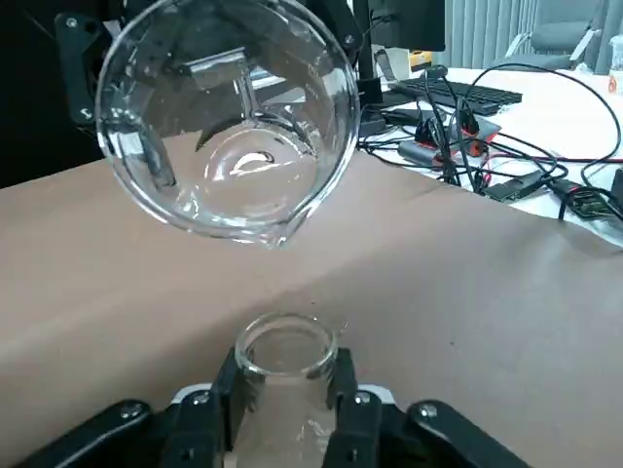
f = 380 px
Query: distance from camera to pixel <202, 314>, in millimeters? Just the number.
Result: 410
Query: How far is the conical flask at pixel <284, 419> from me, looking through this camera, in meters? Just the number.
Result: 0.146
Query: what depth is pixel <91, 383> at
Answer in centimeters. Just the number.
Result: 35.1
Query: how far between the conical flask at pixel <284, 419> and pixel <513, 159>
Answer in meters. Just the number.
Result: 0.605
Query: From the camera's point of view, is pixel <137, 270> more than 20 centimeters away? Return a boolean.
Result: true
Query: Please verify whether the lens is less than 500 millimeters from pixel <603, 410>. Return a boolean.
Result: true
